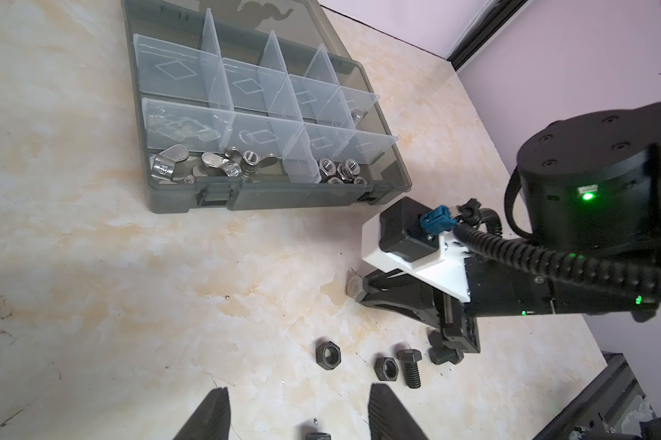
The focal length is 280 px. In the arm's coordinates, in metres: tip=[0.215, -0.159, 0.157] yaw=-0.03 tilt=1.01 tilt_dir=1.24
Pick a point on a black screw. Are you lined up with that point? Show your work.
Black screw: pixel (409, 356)
Spot straight below the gripper: (208, 404)
Offset right in the image: about 0.196 m
Offset up in the image: about 0.039 m
Image right, in the arm's axes = (cos(yaw), sin(yaw)) = (cos(-0.03), sin(-0.03)) = (1.000, -0.030)
Image up, in the arm's axes = (-sin(yaw), cos(yaw)) = (0.030, 1.000)
Move = offset right * image right + offset up * image up = 0.196 * (1.000, -0.030) + 0.039 * (0.030, 1.000) = (0.197, 0.033) m
Target = tip + move = (0.215, -0.159) + (0.197, 0.033) = (0.412, -0.126) m
Length of the move = sqrt(0.197^2 + 0.033^2) = 0.200 m
Lined up (within 0.02 m)? 0.200 >= 0.02, so no
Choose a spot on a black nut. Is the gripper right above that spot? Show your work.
Black nut: pixel (328, 351)
Spot straight below the gripper: (208, 404)
Offset right in the image: about 0.106 m
Offset up in the image: about 0.040 m
Image right, in the arm's axes = (cos(yaw), sin(yaw)) = (cos(-0.03), sin(-0.03)) = (1.000, -0.030)
Image up, in the arm's axes = (-sin(yaw), cos(yaw)) = (0.030, 1.000)
Move = offset right * image right + offset up * image up = 0.106 * (1.000, -0.030) + 0.040 * (0.030, 1.000) = (0.107, 0.037) m
Target = tip + move = (0.215, -0.159) + (0.107, 0.037) = (0.322, -0.122) m
Length of the move = sqrt(0.107^2 + 0.037^2) = 0.113 m
Lined up (within 0.02 m)? 0.113 >= 0.02, so no
